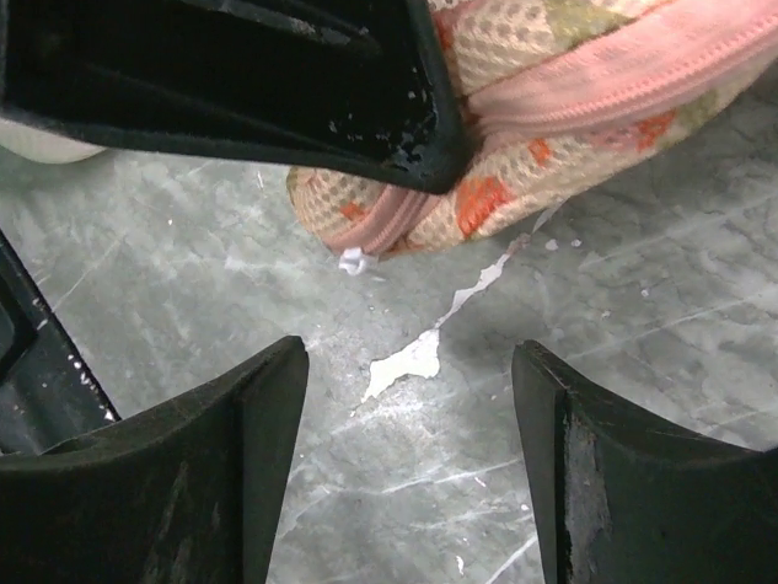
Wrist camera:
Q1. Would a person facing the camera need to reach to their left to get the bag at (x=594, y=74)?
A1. yes

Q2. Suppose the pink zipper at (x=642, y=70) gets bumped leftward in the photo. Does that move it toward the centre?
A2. yes

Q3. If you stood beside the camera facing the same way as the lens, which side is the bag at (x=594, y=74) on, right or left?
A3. right

